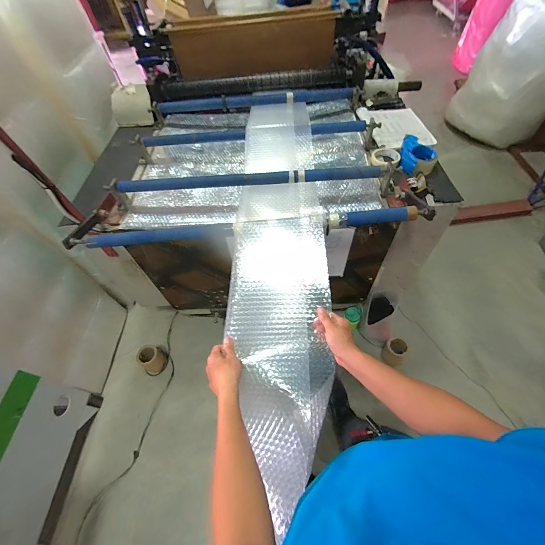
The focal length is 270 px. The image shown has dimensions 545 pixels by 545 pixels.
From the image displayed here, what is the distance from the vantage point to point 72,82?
1.090 metres

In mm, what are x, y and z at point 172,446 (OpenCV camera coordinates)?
(-467, 807, 1255)

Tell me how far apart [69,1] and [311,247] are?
1469mm

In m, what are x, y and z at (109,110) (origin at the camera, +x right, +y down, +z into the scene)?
(-0.738, -0.733, 1.221)

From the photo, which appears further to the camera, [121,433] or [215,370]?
[121,433]

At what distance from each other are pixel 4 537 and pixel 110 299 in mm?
889

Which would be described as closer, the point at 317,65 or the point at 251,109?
the point at 251,109

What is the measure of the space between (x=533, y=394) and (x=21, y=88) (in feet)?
7.551

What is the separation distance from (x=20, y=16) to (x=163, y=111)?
1.621 feet

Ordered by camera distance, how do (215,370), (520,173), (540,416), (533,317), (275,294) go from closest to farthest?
(215,370)
(275,294)
(540,416)
(533,317)
(520,173)

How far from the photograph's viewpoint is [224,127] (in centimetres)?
120.5

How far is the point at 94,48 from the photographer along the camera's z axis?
3.988 feet

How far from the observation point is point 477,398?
1.231 metres

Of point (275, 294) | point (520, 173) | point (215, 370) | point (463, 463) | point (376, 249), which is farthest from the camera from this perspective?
point (520, 173)

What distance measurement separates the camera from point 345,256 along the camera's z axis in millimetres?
991

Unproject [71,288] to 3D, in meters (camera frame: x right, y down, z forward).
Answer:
(-0.868, 0.071, 1.167)

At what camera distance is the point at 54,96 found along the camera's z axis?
1.023m

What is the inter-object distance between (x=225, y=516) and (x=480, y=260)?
80.26 inches

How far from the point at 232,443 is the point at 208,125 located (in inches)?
49.20

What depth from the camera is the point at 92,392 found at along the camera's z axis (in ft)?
4.046

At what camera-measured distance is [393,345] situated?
121.7 centimetres

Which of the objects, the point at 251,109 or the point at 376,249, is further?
the point at 251,109

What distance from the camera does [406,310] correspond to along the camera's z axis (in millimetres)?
1392
